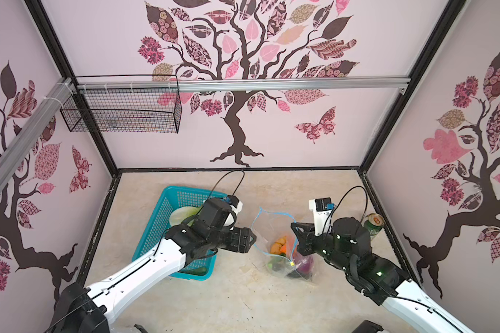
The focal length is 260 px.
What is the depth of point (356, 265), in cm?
54.6
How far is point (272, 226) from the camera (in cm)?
84.6
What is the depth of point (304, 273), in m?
0.845
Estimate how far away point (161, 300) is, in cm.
87.3
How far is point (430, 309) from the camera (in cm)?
47.0
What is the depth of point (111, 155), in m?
1.203
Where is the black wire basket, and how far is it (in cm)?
(98, 103), 96.5 cm
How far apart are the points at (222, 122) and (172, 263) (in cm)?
73.8
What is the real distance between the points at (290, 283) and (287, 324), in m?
0.131
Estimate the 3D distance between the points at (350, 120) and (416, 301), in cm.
81.8
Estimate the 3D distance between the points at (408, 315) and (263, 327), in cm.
44.2
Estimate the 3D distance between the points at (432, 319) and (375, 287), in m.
0.096
